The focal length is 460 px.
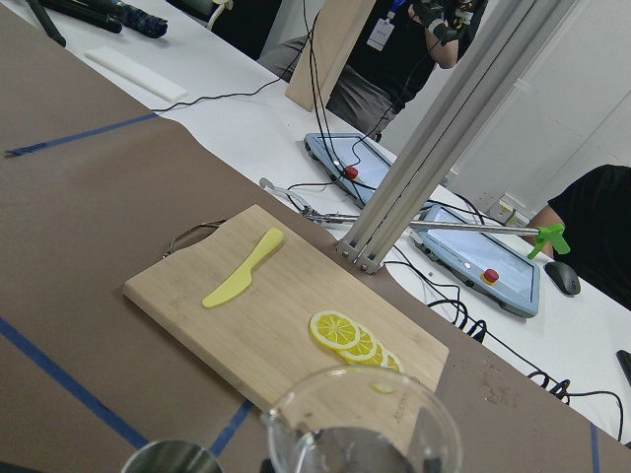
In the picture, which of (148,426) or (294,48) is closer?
(148,426)

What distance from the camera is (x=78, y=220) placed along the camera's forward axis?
0.511m

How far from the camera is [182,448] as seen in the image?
21.4 centimetres

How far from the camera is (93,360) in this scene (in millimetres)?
402

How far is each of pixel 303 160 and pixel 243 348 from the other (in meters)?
0.666

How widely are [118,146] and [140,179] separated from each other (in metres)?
0.074

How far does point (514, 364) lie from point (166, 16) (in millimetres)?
1298

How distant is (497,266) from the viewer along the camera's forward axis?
40.07 inches

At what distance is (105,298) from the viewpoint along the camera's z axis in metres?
0.454

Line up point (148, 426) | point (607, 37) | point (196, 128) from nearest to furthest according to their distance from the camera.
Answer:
1. point (148, 426)
2. point (196, 128)
3. point (607, 37)

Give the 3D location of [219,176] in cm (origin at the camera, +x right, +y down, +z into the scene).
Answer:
(-14.6, -8.7, 68.3)

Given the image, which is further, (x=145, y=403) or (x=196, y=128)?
(x=196, y=128)

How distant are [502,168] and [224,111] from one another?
178.0 centimetres

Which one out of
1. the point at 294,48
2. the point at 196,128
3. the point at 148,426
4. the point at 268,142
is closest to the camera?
the point at 148,426

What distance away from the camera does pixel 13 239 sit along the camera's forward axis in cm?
45.6

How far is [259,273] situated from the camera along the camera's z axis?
54.3 cm

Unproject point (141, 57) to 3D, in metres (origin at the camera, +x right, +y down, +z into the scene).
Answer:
(-0.416, -0.422, 1.083)

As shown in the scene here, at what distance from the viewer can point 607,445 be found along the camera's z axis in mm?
614

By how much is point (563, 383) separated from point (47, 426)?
0.699m

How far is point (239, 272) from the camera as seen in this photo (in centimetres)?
52.5

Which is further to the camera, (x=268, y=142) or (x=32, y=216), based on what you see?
(x=268, y=142)

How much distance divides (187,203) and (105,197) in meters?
0.100

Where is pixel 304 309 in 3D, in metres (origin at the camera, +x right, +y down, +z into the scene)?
(-0.015, 0.087, 0.531)
